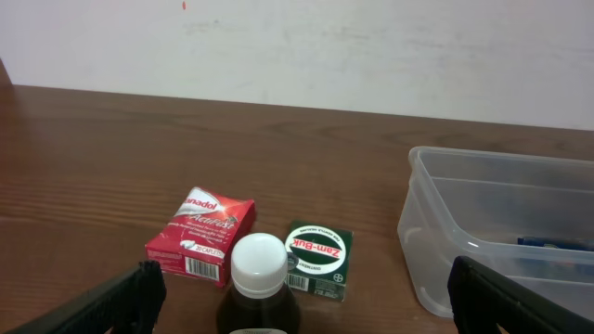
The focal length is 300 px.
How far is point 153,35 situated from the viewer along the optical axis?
0.539m

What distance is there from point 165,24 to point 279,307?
0.537 m

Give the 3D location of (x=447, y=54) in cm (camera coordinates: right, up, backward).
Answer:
(27.2, 20.7, -54.8)

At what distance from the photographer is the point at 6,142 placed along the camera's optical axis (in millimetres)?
426

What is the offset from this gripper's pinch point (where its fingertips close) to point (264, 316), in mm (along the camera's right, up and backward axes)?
(-18, -49, -72)

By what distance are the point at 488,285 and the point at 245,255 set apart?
114 millimetres

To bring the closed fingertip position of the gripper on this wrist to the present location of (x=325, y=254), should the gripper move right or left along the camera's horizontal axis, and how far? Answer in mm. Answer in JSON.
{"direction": "right", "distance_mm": 24}

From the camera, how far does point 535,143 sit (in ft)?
1.837

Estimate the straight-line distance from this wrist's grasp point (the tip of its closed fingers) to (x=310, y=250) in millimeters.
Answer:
182

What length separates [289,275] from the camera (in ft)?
0.843

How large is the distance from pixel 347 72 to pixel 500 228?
364mm

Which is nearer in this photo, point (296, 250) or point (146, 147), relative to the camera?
point (296, 250)

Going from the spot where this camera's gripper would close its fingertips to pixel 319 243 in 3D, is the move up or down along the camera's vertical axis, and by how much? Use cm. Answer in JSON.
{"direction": "down", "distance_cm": 3.7}

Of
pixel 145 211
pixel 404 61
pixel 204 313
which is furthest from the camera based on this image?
pixel 404 61

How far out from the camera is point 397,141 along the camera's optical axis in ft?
1.717

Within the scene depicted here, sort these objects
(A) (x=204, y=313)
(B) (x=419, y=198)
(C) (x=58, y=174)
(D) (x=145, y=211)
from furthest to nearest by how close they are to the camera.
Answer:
(C) (x=58, y=174)
(D) (x=145, y=211)
(B) (x=419, y=198)
(A) (x=204, y=313)

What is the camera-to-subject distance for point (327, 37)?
536mm

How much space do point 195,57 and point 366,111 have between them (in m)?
0.346

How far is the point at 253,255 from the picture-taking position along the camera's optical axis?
15.9 cm

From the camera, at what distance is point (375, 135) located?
534 mm

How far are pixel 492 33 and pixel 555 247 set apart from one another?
1.255 ft

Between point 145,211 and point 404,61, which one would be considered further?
point 404,61

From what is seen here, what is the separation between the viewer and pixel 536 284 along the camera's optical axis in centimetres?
20.9

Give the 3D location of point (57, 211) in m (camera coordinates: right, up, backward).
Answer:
(-0.263, -0.047, -0.324)

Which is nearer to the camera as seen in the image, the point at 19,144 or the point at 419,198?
the point at 419,198

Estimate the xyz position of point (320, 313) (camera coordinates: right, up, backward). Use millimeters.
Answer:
(18, -122, -252)

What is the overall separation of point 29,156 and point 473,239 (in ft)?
1.725
